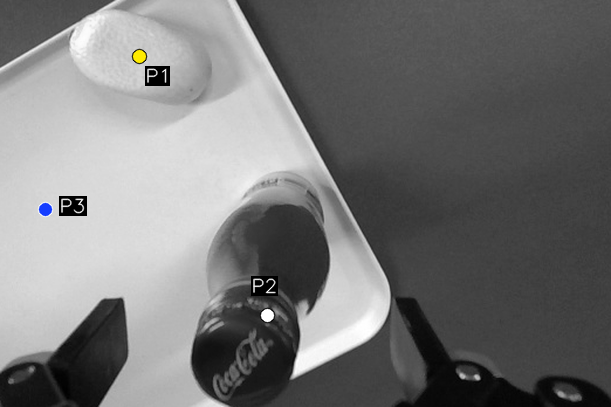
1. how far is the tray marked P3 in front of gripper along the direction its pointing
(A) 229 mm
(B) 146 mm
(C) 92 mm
B
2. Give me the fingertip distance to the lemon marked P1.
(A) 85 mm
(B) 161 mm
B
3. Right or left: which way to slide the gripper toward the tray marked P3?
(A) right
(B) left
B
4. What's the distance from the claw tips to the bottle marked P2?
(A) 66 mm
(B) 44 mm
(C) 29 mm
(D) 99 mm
C
